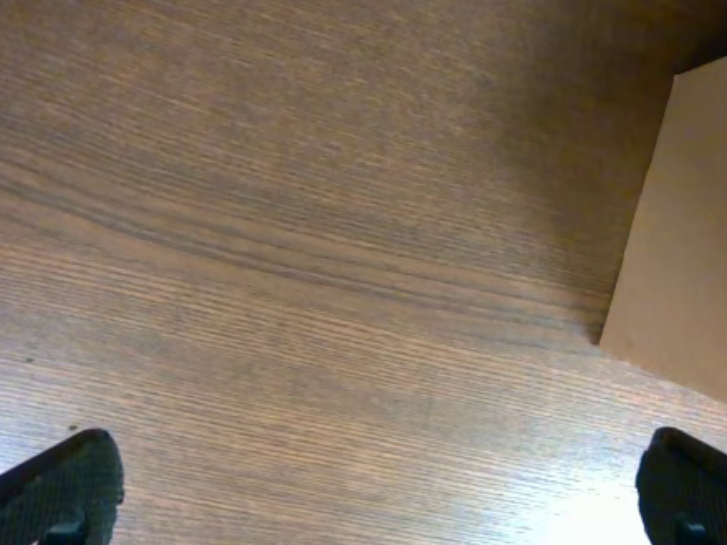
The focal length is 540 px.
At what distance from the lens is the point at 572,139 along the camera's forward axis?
9.44 inches

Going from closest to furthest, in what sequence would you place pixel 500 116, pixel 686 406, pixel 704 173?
1. pixel 704 173
2. pixel 500 116
3. pixel 686 406

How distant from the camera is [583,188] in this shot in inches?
9.55

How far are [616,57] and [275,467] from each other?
24.2cm

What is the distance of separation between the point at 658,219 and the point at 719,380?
0.082 metres

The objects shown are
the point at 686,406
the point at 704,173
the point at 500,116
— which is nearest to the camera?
the point at 704,173

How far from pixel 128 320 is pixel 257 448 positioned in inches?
3.06

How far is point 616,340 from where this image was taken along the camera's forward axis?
0.778 ft

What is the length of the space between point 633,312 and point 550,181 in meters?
0.068

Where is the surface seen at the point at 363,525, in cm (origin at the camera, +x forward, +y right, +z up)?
(24.8, 0.0, -11.6)

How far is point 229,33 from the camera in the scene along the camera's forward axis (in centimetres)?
22.2

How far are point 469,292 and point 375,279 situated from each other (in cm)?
4.3

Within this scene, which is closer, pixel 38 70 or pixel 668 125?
pixel 38 70

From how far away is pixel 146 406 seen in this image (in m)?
0.234

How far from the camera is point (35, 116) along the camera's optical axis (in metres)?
0.219

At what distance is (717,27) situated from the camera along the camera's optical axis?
0.792ft

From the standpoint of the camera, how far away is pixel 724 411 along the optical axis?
26.1 centimetres

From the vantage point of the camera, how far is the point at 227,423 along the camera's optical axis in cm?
23.8

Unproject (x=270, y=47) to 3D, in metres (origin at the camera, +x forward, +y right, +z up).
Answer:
(0.224, -0.038, 0.094)

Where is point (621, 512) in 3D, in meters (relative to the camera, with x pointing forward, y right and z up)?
(0.261, 0.128, -0.119)

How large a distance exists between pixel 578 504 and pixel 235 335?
18.3cm
